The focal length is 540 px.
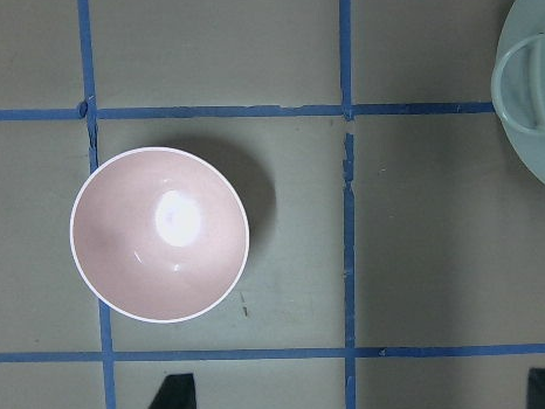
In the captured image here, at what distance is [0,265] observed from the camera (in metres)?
0.544

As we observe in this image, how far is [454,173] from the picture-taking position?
49.5cm

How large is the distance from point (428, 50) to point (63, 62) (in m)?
0.333

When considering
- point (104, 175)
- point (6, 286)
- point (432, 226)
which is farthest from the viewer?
point (6, 286)

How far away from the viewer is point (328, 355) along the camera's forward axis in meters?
0.534

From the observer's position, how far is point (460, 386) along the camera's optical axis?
1.735 feet

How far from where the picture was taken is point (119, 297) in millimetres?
488

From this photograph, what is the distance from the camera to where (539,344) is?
20.29 inches

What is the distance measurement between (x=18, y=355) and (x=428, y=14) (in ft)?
1.678

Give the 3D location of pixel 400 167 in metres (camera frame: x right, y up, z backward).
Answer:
(0.120, 0.034, -0.498)

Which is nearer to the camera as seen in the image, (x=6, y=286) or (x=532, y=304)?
(x=532, y=304)

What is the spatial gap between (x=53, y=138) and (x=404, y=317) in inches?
14.69

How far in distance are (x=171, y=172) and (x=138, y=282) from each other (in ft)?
0.344

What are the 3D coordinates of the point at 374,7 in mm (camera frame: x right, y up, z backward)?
(92, 177, -476)

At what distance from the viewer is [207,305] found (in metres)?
0.480

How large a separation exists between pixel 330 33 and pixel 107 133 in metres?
0.226

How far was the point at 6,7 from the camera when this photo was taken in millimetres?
503

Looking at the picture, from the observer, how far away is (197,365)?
54.6 centimetres

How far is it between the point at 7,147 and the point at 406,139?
1.220 feet

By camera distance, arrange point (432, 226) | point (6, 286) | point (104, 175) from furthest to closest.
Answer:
point (6, 286), point (432, 226), point (104, 175)

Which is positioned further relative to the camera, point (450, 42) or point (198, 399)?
point (198, 399)

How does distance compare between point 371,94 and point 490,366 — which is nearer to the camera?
point 371,94

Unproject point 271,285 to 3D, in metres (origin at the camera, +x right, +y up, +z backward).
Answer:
(0.000, -0.078, -0.527)
